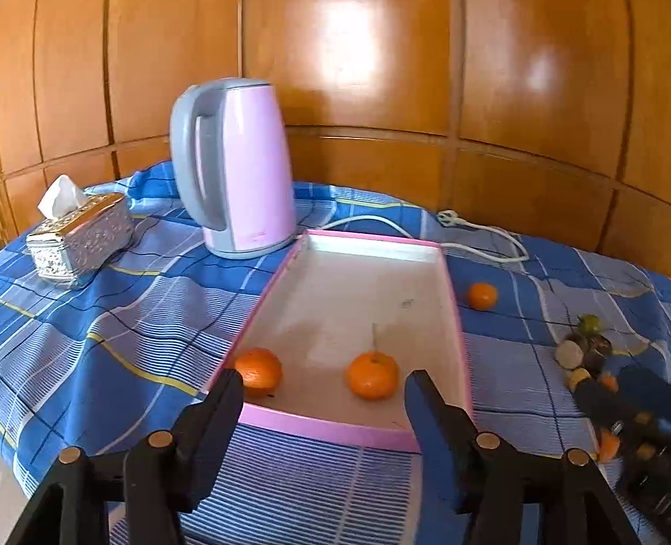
The distance between the lens and point (87, 224) is 378 millimetres.
Of the two, point (367, 429) and point (531, 182), the farther is point (531, 182).
In this photo, of point (131, 343) and point (562, 176), the one closer to the camera is point (131, 343).
Of point (345, 306) and point (588, 380), the lower depth value goes to point (588, 380).
